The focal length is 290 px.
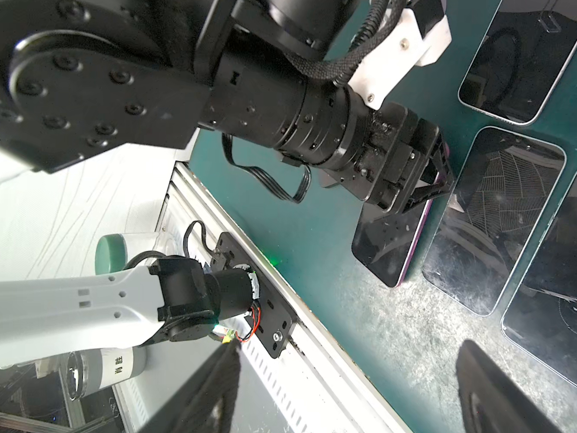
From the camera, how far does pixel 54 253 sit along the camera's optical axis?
639 mm

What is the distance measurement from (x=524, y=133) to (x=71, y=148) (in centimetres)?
29.0

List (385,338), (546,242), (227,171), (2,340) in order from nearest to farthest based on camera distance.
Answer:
(546,242), (2,340), (385,338), (227,171)

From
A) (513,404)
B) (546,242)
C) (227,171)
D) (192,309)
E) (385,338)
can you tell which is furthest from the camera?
(227,171)

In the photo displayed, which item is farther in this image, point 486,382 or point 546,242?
point 546,242

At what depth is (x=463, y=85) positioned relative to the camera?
0.241 meters

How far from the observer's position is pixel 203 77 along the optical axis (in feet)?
0.417

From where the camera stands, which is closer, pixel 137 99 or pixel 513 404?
pixel 513 404

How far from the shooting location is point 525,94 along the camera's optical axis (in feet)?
0.665

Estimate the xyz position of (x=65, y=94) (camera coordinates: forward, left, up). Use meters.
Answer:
(0.110, 0.071, 0.038)

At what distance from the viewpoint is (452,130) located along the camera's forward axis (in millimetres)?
251

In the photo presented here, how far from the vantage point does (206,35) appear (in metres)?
0.119

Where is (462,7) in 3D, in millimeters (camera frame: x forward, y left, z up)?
(242, -167, 190)

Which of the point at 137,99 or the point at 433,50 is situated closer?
the point at 137,99

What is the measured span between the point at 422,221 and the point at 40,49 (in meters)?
0.274

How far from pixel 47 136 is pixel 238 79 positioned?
0.242 feet

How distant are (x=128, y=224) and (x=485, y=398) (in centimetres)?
72.2

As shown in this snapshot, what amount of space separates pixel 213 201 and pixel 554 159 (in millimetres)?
498

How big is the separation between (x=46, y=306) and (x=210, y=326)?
0.154 m

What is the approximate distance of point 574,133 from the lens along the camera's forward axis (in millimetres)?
184

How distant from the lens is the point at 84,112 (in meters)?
0.117

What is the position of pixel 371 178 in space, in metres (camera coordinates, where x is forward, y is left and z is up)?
(0.191, -0.058, 0.024)

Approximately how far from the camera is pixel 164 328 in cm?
35.1
